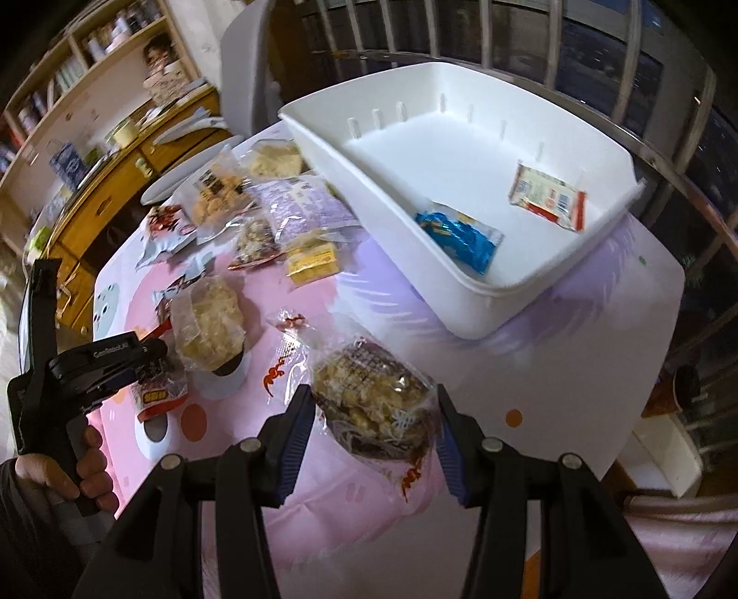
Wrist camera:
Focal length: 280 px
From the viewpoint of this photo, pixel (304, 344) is 5.0in away.
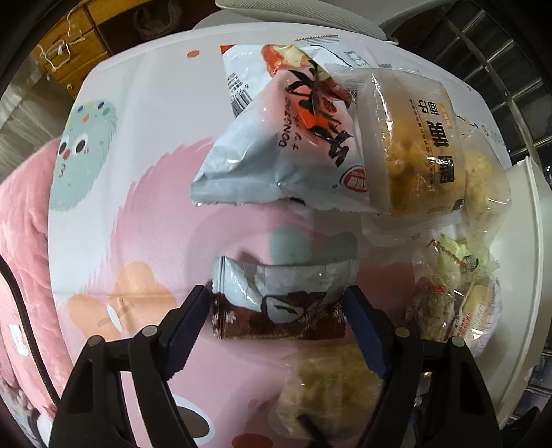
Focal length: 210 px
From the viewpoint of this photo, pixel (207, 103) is 5.2in away.
